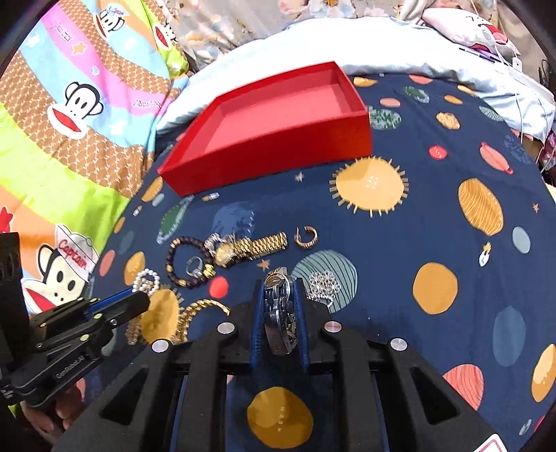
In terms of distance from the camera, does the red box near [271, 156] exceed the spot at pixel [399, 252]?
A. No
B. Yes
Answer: B. Yes
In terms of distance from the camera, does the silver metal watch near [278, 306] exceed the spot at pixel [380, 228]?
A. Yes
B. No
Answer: B. No
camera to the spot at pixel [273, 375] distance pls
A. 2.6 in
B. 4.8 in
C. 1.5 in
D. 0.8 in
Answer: B. 4.8 in
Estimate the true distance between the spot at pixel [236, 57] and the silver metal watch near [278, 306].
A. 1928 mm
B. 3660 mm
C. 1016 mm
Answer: C. 1016 mm
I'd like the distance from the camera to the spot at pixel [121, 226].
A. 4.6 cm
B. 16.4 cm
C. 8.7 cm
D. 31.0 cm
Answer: D. 31.0 cm
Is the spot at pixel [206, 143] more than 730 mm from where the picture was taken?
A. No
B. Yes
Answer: A. No
